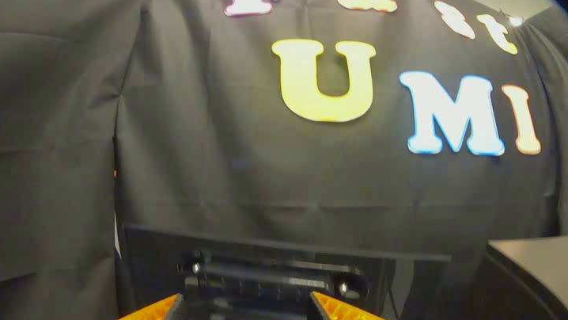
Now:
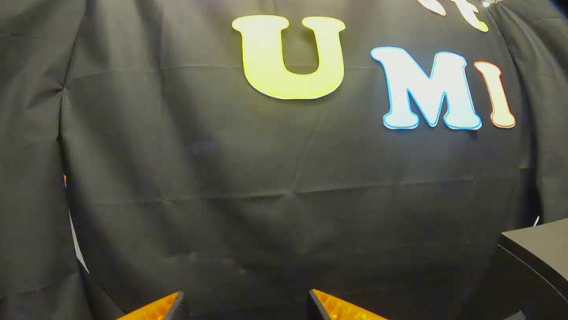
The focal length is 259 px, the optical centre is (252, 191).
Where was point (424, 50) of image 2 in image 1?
[451, 74]
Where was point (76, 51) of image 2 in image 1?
[132, 62]
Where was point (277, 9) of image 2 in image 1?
[313, 33]
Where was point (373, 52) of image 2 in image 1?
[402, 77]
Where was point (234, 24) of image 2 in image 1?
[274, 47]
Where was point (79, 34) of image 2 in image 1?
[135, 46]
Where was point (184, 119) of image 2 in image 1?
[226, 132]
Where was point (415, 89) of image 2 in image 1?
[440, 114]
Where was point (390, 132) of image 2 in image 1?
[414, 156]
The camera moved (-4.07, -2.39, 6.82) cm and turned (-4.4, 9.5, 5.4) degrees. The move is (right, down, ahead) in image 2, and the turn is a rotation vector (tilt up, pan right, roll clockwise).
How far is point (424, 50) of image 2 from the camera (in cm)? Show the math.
Same point in image 1: (451, 74)
Lens distortion: too large to triangulate
Depth ≈ 55.9 cm
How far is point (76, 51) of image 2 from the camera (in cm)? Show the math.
Same point in image 1: (132, 62)
Lens distortion: too large to triangulate
Depth ≈ 48.6 cm
